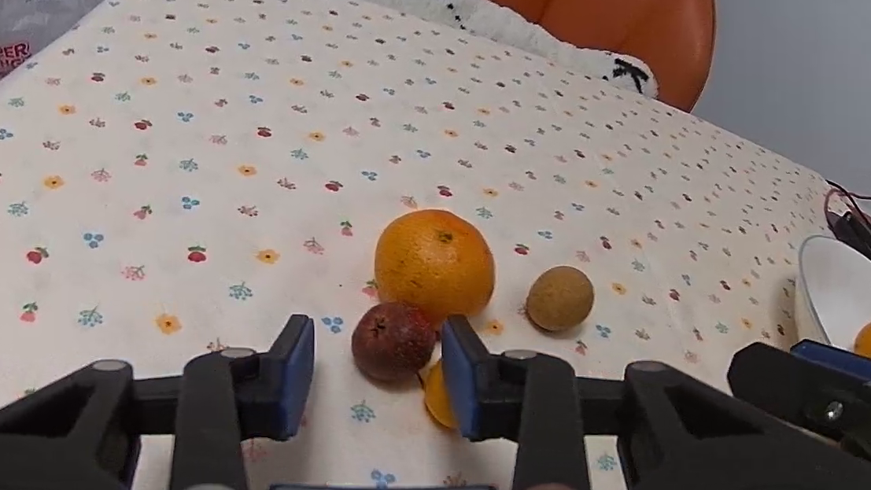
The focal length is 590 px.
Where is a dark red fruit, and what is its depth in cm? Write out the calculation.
Location: (393, 340)
Edge pixels: (393, 303), (393, 381)
Apparent span = 381 - 303 = 78 px
True span ≈ 2.5 cm
Distance from the camera = focal length * true span / apparent span = 590 * 2.5 / 78 = 18.9 cm
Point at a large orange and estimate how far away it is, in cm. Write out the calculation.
Location: (433, 262)
Edge pixels: (379, 239), (492, 292)
Apparent span = sqrt((492 - 379)^2 + (292 - 239)^2) = 125 px
True span ≈ 4.2 cm
Distance from the camera = focal length * true span / apparent span = 590 * 4.2 / 125 = 19.8 cm
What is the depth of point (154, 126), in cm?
24.5
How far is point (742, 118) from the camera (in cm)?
128.0
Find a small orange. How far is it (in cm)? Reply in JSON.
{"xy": [869, 340], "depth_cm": 24.6}
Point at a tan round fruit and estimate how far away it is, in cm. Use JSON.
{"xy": [559, 301], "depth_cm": 21.4}
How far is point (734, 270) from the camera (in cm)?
30.7
